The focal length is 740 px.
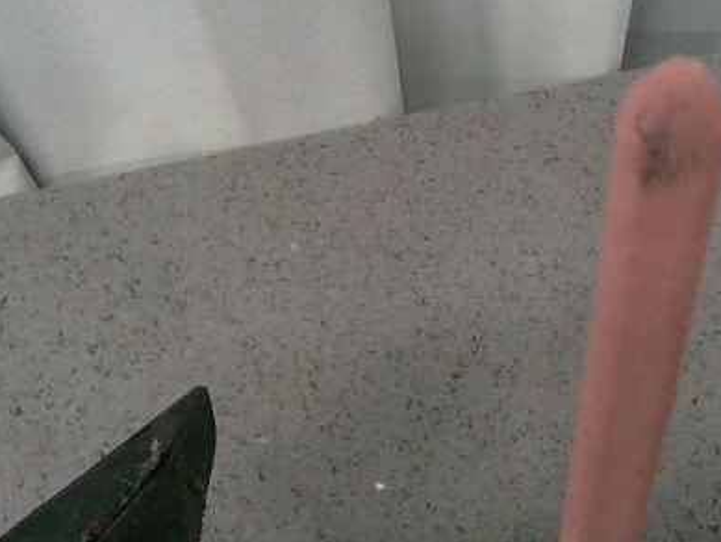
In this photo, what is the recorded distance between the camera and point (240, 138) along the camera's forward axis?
328 mm

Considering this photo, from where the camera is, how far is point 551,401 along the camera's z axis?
0.826 feet

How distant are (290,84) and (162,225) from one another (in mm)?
79

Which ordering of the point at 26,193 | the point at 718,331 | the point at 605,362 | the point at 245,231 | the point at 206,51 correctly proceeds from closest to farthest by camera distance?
1. the point at 605,362
2. the point at 718,331
3. the point at 206,51
4. the point at 245,231
5. the point at 26,193

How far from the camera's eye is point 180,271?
30.1 cm

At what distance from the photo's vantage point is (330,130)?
0.33 meters

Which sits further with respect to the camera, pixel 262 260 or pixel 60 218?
pixel 60 218

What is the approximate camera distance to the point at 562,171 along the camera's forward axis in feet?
0.99

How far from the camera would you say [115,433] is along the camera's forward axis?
270mm

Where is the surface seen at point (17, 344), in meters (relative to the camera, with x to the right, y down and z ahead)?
(-0.129, 0.027, 0.294)

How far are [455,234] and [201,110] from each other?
0.12 meters

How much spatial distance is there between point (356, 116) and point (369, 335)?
10.8cm

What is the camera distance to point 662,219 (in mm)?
50

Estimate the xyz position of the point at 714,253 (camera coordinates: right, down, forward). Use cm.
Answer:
(13.8, -0.7, 27.4)

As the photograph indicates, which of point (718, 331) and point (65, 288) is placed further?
point (65, 288)

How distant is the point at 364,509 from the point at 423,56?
0.20m

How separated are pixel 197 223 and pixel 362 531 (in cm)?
14.3

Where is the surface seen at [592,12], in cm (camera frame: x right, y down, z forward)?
(10.0, -11.2, 30.5)

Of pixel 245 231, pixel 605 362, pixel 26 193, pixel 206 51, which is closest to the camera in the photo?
pixel 605 362

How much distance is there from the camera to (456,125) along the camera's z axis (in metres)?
0.32

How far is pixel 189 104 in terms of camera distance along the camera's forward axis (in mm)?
314

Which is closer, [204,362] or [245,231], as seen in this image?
[204,362]

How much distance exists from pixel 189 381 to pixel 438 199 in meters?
0.12
